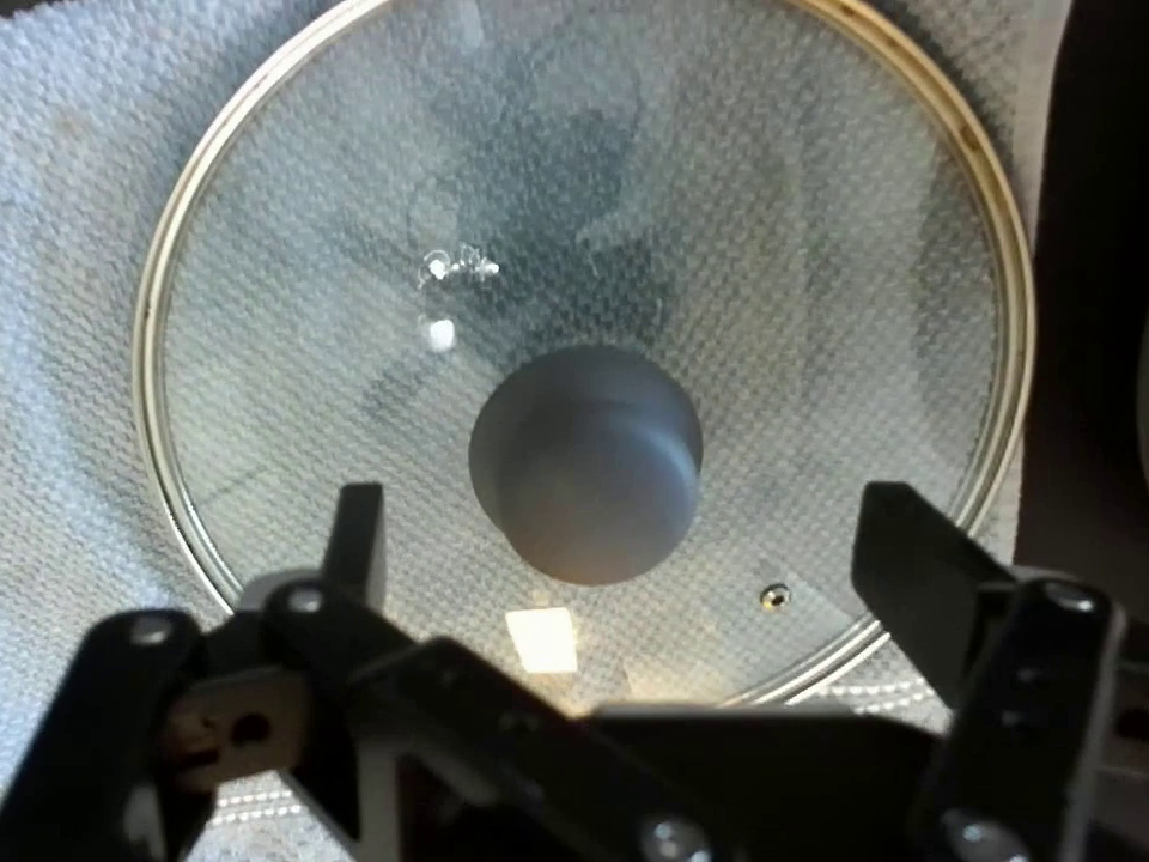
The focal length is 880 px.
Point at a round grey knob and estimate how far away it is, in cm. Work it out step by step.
Pixel: (584, 435)
Edge pixels: (585, 347), (585, 584)
Apparent size = 584 − 347 = 237 px
True size ≈ 5.9 cm
Distance = focal length × true size ÷ apparent size = 880 × 5.9 ÷ 237 = 21.9 cm
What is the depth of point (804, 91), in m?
0.23
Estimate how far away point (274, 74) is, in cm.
23.1
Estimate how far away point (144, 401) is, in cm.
26.9
